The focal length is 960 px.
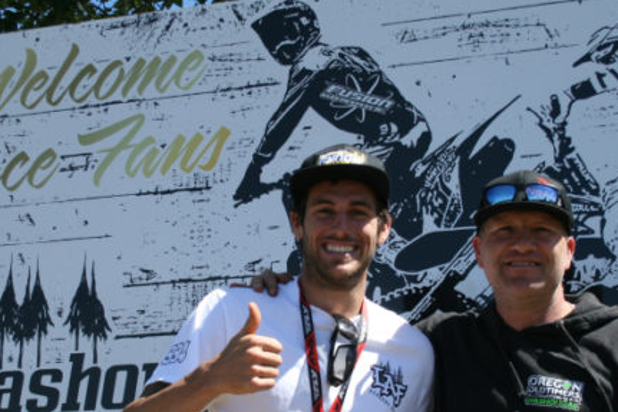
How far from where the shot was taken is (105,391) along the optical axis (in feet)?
11.5

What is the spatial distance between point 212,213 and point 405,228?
28.6 inches

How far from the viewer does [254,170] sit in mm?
3590

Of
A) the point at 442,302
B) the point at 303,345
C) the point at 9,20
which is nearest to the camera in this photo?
the point at 303,345

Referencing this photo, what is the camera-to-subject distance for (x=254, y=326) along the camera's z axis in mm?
2068

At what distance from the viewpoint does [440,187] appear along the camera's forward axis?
11.1 ft

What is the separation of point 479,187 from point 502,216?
3.12 feet

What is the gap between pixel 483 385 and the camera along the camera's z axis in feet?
7.39

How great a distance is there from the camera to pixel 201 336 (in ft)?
7.49

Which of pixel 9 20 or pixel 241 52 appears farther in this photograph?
pixel 9 20

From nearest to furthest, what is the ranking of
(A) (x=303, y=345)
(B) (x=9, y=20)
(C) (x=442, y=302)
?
1. (A) (x=303, y=345)
2. (C) (x=442, y=302)
3. (B) (x=9, y=20)

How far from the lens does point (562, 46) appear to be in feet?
11.2

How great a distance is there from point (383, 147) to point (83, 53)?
1.32m

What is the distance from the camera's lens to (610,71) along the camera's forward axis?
3344mm

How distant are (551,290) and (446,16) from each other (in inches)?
58.8

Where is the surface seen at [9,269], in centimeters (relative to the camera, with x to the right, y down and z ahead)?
(-117, 25, 374)

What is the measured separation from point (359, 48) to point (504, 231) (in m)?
1.39

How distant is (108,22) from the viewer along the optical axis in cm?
391

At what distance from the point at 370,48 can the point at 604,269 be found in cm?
115

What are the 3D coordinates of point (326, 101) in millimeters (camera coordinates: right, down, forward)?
(63, -383, 3564)

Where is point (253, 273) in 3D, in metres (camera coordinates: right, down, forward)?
(-0.20, 0.25, 3.48)

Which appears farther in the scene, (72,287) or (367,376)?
(72,287)

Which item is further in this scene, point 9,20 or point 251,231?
point 9,20
